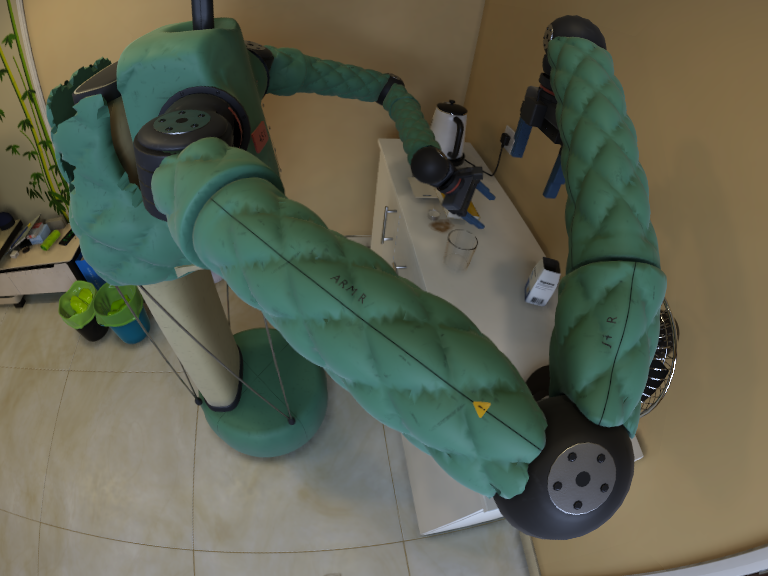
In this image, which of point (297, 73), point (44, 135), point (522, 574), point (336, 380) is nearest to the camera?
point (336, 380)

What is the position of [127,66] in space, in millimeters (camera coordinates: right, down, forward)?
(-371, -321, 381)

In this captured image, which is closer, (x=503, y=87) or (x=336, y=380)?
(x=336, y=380)

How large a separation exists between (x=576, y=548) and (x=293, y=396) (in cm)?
112.0

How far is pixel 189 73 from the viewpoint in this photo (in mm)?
420

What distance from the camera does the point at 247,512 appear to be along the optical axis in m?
1.17

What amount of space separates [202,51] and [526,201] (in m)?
1.07

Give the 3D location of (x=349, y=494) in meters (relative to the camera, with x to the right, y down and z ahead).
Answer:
(-0.133, 0.793, 1.275)

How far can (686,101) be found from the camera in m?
0.50

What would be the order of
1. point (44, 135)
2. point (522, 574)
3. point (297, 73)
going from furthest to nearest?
point (44, 135) → point (522, 574) → point (297, 73)

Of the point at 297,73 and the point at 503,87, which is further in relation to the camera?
the point at 503,87

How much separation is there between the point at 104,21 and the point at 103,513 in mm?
2051

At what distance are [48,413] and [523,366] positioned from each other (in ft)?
6.80

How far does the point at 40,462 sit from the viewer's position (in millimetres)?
1066

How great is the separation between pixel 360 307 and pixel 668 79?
0.80 m

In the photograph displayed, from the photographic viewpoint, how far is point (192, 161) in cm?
34.1

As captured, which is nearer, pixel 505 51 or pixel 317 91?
pixel 317 91

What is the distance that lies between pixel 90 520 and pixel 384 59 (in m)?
2.33

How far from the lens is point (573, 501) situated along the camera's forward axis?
191mm

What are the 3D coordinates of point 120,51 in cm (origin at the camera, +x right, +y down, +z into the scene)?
(-113.5, -101.9, 108.8)

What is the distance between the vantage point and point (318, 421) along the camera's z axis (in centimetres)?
136.1

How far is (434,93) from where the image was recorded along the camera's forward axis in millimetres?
1550

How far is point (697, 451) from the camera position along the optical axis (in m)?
0.51
